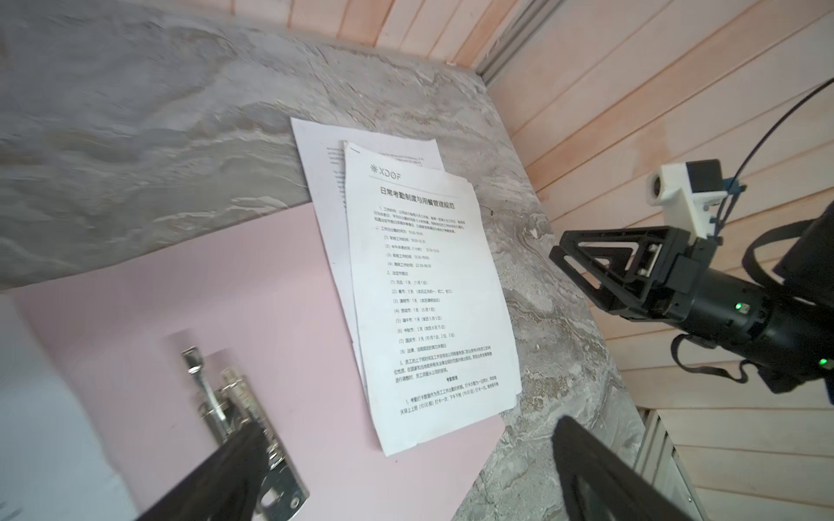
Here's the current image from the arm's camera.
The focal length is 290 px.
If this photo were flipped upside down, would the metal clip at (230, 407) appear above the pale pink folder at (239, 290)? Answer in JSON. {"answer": "yes"}
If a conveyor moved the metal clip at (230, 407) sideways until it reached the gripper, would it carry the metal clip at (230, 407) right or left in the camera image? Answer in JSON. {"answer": "right"}
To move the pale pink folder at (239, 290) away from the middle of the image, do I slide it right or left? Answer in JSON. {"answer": "left"}
